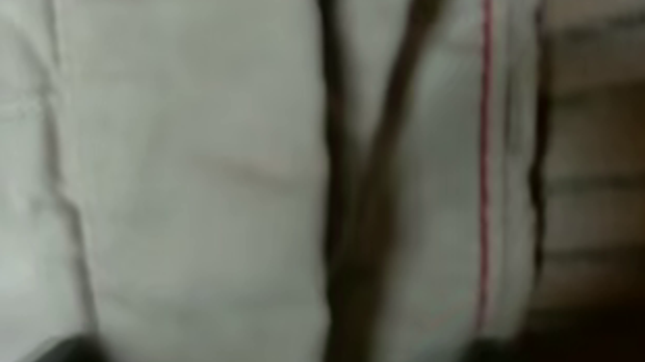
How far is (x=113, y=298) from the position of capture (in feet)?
0.295

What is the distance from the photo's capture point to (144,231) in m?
0.088

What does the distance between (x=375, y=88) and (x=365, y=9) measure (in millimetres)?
10

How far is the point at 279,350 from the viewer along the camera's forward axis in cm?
8.7

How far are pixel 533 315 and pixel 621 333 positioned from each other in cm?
1.1

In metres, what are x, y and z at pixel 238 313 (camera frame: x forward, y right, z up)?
(0.087, -0.011, -0.017)

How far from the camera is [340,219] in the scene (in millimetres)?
91

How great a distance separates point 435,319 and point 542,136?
29 mm

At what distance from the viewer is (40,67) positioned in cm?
9.6

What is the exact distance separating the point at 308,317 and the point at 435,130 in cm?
3.0

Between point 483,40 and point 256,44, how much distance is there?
0.031m

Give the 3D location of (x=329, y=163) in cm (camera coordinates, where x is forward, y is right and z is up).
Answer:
(8.7, 0.1, 0.2)

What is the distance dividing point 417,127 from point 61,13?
0.168 feet

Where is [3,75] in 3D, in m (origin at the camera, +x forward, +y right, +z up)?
(0.098, -0.048, 0.016)

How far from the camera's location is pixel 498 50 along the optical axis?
3.61 inches

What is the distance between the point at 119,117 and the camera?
0.088 m

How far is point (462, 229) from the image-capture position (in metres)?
0.095

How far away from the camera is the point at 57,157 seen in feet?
0.315
